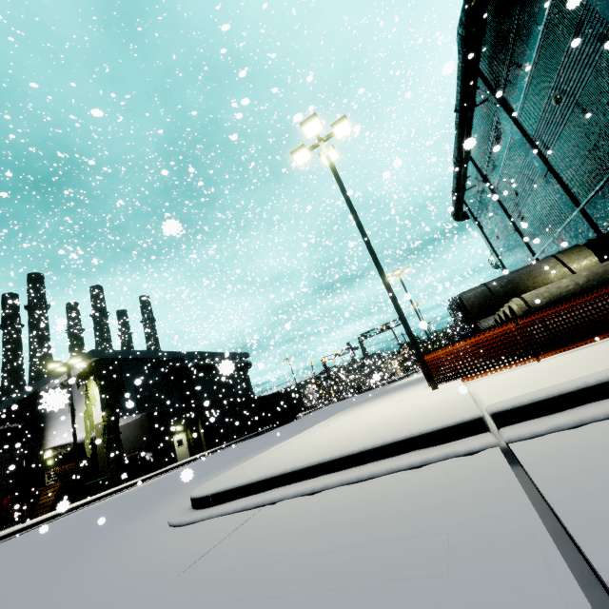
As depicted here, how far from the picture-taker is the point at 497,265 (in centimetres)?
3180

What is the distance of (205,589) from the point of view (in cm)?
234

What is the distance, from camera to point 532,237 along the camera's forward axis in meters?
20.8

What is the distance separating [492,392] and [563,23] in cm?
1340

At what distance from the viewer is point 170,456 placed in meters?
28.1

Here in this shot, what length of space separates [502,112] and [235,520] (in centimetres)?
2182

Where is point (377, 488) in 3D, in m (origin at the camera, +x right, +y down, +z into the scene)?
(0.76, 1.93, 3.19)

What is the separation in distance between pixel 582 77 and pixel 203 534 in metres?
17.4

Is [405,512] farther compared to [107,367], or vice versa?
[107,367]

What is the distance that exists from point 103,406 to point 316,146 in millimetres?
25205

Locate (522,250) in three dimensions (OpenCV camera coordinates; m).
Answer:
(16.81, -4.14, 23.44)

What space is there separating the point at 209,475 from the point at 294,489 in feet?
26.0

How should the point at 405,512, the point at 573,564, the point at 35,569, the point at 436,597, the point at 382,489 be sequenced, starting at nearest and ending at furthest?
the point at 436,597
the point at 573,564
the point at 405,512
the point at 382,489
the point at 35,569

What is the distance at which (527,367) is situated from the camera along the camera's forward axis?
756 centimetres

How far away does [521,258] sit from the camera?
24.3 meters

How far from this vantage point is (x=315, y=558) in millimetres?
2234

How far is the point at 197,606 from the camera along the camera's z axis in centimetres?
214

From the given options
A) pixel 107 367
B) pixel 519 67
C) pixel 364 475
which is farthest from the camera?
pixel 107 367

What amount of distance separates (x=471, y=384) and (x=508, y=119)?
52.7ft

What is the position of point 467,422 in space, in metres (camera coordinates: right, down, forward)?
(1.94, 1.40, 3.62)

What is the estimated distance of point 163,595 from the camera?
252 cm

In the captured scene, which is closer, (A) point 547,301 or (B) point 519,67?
(A) point 547,301

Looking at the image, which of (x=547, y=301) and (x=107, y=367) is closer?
(x=547, y=301)
